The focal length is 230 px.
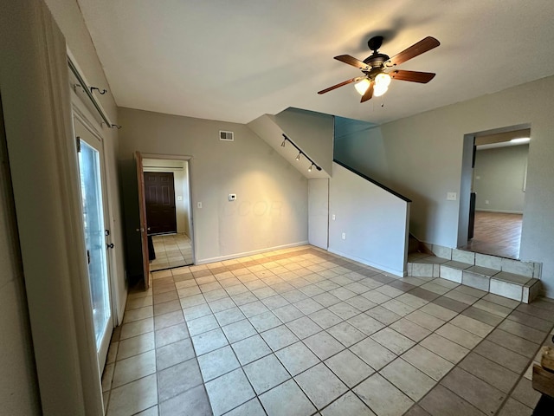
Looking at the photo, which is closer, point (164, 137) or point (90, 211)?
point (90, 211)

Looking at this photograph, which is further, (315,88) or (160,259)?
(160,259)

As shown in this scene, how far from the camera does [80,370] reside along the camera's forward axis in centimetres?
90

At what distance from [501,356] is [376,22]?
298cm

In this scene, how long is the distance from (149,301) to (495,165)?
432 inches

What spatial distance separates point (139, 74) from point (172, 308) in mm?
2752

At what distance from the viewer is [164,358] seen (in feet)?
6.63

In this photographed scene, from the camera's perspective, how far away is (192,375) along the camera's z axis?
6.01ft

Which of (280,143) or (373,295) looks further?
(280,143)

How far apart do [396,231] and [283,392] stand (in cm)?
290

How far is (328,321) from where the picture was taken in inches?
98.5

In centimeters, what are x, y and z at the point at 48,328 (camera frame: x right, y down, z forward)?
(-78, 41, 78)

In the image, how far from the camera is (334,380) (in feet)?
5.80

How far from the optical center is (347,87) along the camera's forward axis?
2.90 metres

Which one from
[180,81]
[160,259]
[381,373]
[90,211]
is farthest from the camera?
[160,259]

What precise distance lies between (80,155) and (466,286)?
15.7 feet

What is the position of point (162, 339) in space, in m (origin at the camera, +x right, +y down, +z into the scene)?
(-1.14, 1.31, 2.27)

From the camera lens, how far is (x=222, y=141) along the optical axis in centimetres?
435

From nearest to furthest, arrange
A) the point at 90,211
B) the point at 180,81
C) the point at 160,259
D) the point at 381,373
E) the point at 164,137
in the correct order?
1. the point at 381,373
2. the point at 90,211
3. the point at 180,81
4. the point at 164,137
5. the point at 160,259

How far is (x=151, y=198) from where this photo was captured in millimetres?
6809

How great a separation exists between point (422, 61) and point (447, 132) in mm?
1852

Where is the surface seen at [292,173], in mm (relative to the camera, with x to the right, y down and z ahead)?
(346, -780, 5195)

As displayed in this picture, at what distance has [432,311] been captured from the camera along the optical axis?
269cm
